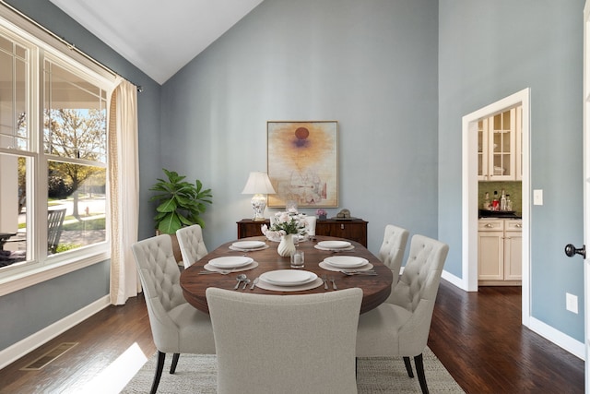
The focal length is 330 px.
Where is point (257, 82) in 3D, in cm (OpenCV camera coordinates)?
(-52, -160, 458)

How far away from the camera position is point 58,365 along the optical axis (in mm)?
2211

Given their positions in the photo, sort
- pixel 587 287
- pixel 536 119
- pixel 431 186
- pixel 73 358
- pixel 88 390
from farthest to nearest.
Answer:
pixel 431 186 → pixel 536 119 → pixel 73 358 → pixel 88 390 → pixel 587 287

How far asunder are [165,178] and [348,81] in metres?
2.92

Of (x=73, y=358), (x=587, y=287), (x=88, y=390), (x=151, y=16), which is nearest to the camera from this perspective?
(x=587, y=287)

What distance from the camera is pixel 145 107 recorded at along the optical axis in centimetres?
419

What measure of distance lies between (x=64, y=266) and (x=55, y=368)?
0.88 metres

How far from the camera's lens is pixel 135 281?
11.9 ft

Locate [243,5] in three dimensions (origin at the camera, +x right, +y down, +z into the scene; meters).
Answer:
(-0.68, -2.54, 4.34)

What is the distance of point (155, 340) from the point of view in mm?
1722

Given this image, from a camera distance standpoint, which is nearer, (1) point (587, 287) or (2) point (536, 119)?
(1) point (587, 287)

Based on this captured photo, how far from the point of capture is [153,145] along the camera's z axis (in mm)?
4430

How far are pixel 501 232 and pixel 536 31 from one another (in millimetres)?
2212

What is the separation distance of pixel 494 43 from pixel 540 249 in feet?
6.90

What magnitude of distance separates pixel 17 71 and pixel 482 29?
436 centimetres

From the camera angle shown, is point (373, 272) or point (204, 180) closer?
point (373, 272)

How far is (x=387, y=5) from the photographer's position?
4.58 meters

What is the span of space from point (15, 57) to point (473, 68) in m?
4.33

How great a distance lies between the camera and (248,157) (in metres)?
4.59

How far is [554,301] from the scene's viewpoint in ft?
8.50

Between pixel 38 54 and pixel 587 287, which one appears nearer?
pixel 587 287

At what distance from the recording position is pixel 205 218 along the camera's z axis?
465 centimetres

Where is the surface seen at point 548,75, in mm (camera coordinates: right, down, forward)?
(2049, -985, 2652)
